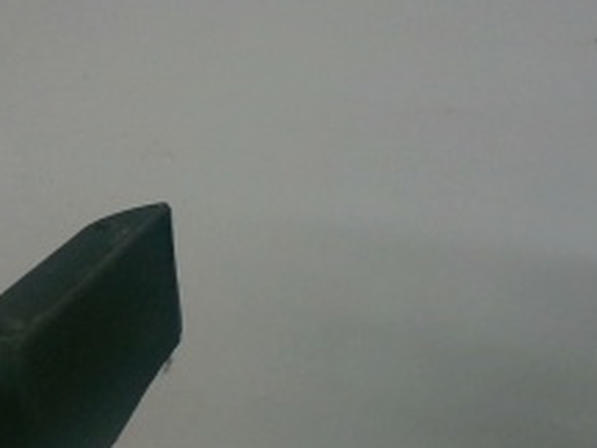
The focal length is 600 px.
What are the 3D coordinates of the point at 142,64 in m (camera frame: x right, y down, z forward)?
(-0.064, -0.066, 0.257)

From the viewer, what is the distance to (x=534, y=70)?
0.194 metres

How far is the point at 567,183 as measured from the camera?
0.167m

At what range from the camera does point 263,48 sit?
0.793ft

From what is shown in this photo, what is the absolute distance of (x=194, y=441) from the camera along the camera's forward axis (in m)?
0.160

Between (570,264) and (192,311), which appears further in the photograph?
(192,311)

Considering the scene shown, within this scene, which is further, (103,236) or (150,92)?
(150,92)

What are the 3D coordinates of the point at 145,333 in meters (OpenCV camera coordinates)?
(-0.021, 0.015, 0.087)

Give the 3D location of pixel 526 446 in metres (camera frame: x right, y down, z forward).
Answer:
(0.052, 0.051, 0.134)

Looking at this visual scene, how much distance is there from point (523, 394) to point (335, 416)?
0.152ft

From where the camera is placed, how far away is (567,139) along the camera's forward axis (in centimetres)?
17.5

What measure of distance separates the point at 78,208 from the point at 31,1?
15.2 centimetres

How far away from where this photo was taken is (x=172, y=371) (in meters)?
0.172

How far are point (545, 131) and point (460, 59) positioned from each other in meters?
0.046

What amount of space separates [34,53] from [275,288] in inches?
7.16

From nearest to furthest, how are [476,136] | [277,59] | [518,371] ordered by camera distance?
[518,371] → [476,136] → [277,59]

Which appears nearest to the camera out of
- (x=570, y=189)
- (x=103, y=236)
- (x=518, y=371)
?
(x=103, y=236)

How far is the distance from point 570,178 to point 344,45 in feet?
0.340

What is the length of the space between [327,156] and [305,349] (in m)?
0.067

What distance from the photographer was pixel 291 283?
0.177 meters

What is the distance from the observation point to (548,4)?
209mm

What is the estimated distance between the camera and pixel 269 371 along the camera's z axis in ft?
0.537

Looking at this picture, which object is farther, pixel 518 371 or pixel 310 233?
pixel 310 233
